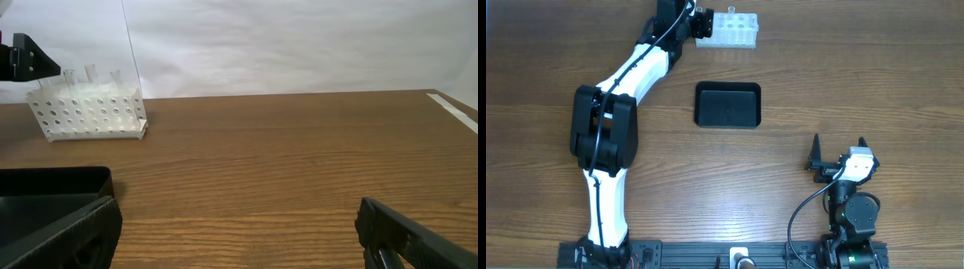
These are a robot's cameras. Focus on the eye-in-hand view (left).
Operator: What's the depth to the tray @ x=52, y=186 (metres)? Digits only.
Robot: 0.33
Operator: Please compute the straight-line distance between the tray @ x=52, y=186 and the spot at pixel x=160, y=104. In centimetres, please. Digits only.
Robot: 31
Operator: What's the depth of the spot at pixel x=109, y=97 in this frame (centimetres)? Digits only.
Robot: 42
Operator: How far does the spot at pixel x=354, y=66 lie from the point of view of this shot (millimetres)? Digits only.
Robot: 606
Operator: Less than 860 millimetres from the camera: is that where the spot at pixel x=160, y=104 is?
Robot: yes
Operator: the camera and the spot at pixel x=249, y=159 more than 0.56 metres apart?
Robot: no
